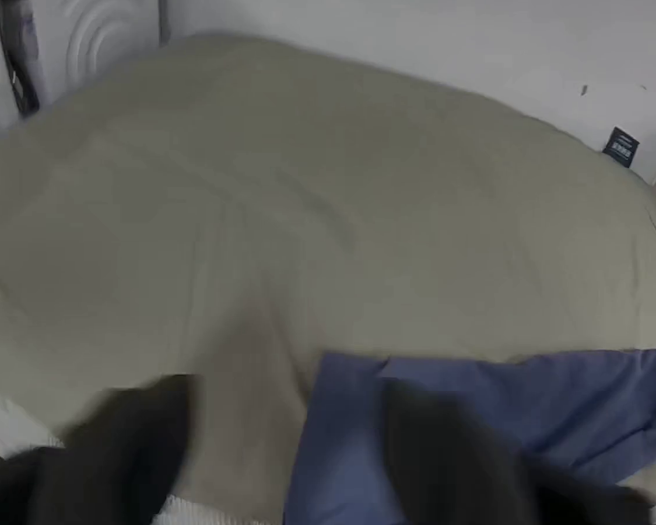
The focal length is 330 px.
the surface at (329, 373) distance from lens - 0.251 m
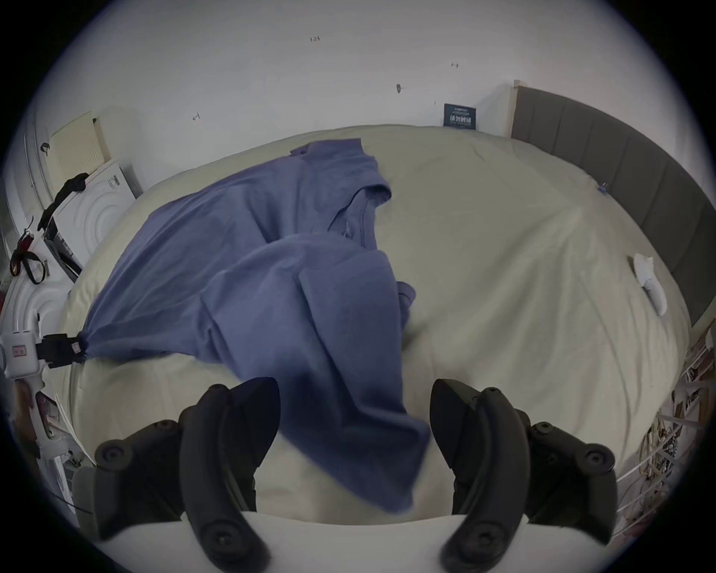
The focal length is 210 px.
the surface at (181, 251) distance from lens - 0.229 m
